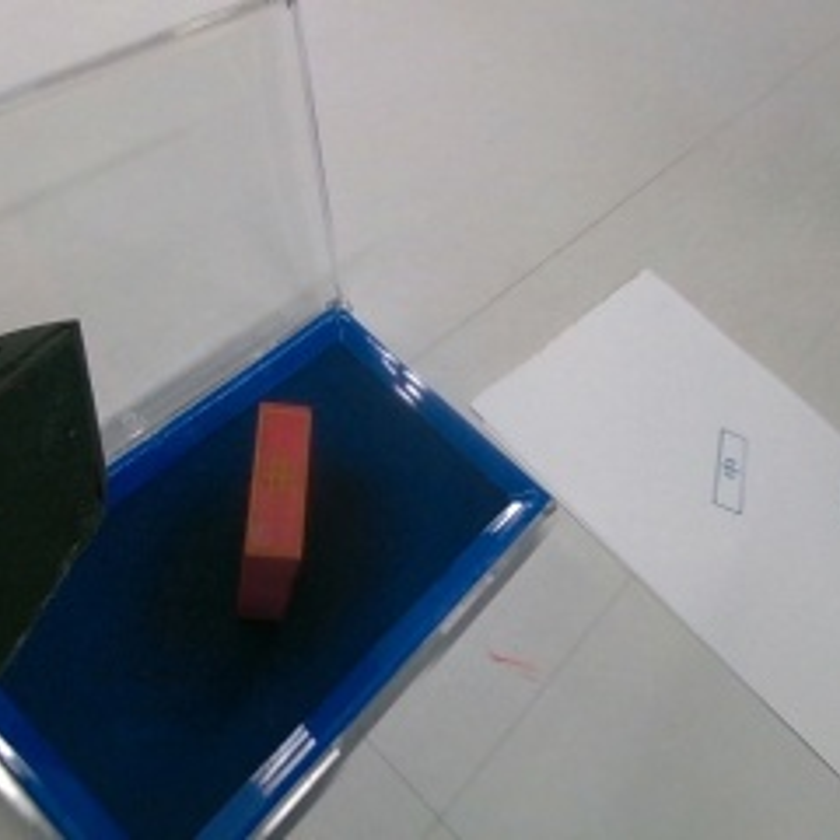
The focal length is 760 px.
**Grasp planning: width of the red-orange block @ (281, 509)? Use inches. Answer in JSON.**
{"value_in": 0.4}

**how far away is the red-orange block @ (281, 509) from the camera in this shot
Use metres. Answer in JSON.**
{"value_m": 0.143}

